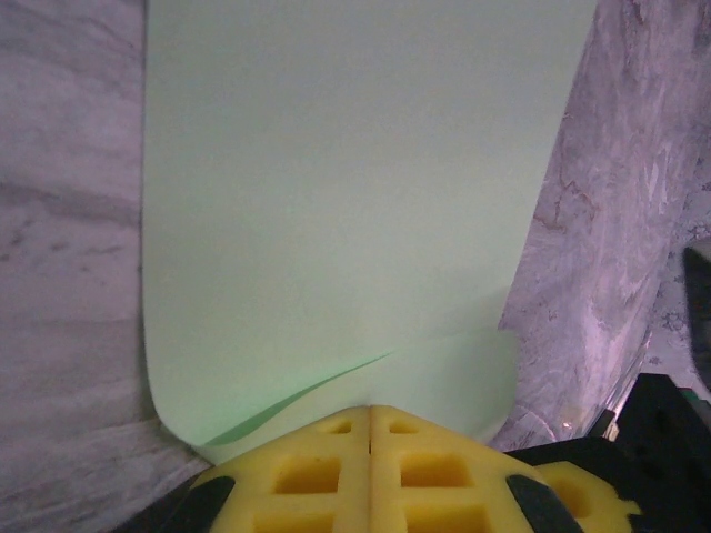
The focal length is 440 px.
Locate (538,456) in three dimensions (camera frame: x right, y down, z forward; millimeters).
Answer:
(49, 53, 120)

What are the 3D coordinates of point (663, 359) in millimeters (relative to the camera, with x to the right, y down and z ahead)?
(399, 121, 568)

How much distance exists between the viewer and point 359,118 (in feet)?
0.232

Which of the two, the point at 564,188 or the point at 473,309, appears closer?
the point at 473,309

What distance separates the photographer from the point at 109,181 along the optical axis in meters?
0.046

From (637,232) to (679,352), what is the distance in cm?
37.1

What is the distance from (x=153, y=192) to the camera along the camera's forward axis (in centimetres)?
4.9

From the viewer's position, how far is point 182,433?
6.1 centimetres

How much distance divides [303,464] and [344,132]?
0.178ft

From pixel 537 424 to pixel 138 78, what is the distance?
232 mm

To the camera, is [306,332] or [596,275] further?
[596,275]

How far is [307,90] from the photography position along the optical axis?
0.062m

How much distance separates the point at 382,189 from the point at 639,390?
0.358 ft

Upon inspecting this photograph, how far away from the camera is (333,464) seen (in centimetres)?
7.0

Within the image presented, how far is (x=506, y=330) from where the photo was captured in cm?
14.6

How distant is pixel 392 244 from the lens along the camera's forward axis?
0.285 ft

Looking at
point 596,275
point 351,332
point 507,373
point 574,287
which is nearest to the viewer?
point 351,332

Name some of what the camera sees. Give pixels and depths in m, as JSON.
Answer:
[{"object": "sheet", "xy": [333, 200], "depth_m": 0.071}]
